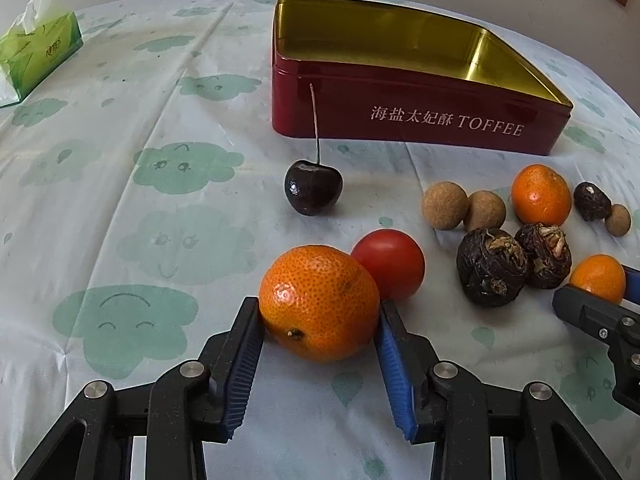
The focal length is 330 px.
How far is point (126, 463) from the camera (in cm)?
5.2
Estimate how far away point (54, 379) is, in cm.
9.4
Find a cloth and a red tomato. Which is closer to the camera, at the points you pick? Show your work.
Cloth: pixel (101, 190), depth ≈ 16.0 cm
Red tomato: pixel (388, 263), depth ≈ 12.2 cm
Comparison: 12.2 < 16.0
Answer: red tomato
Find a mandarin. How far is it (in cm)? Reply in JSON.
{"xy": [318, 303], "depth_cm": 9.6}
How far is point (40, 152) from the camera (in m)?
0.177
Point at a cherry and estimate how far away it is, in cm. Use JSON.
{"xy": [313, 186], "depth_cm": 15.1}
